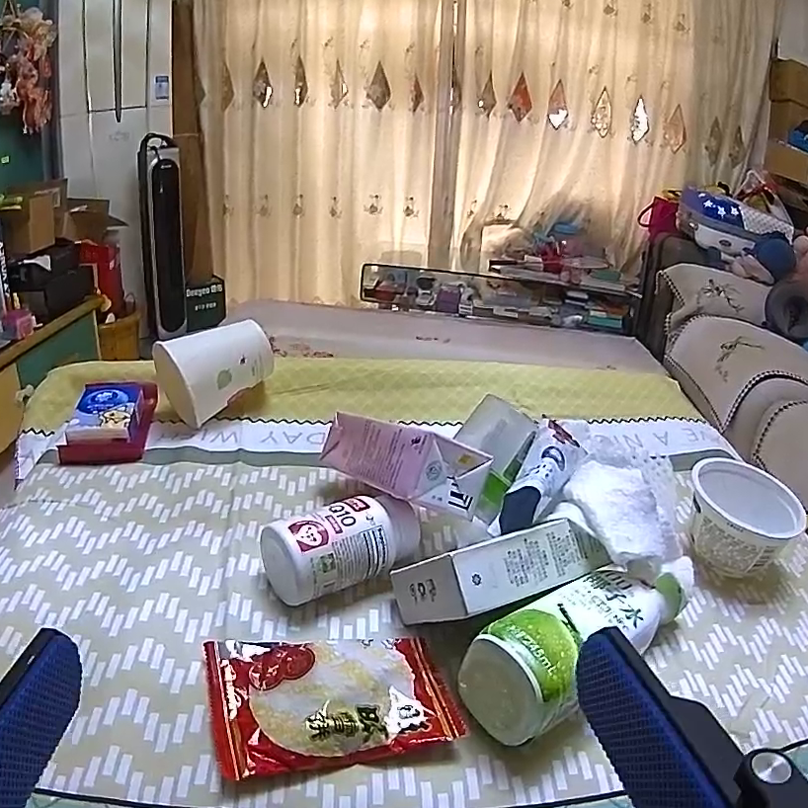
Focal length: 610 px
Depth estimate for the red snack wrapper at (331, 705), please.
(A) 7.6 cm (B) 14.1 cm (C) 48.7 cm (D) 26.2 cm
(D)
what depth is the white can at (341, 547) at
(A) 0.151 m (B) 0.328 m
(B)
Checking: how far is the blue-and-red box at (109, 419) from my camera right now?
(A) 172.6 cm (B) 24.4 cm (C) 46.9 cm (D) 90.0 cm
(C)
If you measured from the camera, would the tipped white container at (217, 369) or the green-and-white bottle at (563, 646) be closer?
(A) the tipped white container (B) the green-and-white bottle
(B)
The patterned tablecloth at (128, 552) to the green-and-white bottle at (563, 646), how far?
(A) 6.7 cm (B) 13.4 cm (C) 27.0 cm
(C)
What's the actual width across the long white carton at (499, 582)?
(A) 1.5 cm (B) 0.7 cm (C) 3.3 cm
(C)
